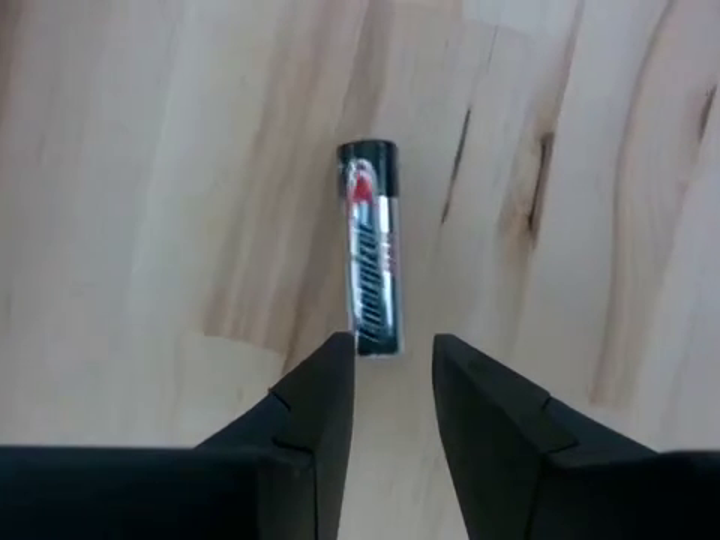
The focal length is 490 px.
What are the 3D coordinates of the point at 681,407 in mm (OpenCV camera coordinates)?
(81, 35, 122)

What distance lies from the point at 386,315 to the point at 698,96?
9.3 centimetres

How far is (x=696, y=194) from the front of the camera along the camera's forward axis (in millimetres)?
120

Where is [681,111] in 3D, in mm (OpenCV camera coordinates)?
(79, -39, 119)

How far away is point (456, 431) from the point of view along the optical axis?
88 mm

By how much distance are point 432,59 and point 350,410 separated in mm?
85

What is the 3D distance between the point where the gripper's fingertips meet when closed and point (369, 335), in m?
0.009

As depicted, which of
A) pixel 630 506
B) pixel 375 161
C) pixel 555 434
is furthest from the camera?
pixel 375 161

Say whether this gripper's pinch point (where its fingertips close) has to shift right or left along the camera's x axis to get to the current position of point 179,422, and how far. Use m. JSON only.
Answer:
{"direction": "left", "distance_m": 0.055}

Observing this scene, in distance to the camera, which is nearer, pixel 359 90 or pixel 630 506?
pixel 630 506

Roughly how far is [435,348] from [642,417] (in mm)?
63

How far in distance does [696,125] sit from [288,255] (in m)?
0.105

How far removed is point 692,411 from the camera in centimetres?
12.2

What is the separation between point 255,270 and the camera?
12.2cm

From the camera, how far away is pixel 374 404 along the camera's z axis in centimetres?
12.3

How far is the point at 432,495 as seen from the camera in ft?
0.406

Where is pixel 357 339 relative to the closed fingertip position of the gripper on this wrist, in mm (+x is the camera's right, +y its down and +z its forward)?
(-9, -4, 5)

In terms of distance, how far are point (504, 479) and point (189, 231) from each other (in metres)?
0.092

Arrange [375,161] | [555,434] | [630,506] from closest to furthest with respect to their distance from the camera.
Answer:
1. [630,506]
2. [555,434]
3. [375,161]

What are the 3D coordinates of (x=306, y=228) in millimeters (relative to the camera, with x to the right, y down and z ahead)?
(-13, -10, 121)

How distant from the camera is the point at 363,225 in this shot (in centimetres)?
11.1

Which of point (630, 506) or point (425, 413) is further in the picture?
point (425, 413)

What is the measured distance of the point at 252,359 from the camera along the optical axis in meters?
0.123

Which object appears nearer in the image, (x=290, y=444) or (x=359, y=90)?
(x=290, y=444)

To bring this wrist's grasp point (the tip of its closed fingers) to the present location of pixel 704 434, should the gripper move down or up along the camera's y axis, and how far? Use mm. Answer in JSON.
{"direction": "down", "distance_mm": 21}

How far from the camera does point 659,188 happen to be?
0.394ft

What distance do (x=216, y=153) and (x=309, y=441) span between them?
0.275 feet
